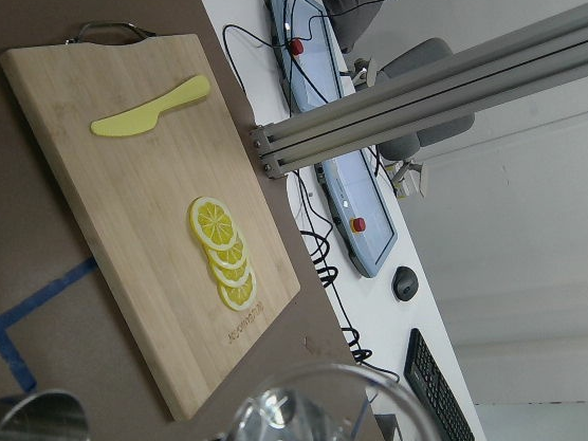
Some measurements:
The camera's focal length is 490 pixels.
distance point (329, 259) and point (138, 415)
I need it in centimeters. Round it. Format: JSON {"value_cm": 58}
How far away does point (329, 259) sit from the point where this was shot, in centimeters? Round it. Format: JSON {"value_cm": 94}
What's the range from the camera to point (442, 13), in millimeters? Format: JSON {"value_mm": 2236}
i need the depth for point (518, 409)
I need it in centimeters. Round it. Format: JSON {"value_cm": 211}
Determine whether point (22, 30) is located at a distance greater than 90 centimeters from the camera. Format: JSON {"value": false}
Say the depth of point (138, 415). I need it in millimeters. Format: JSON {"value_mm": 399}
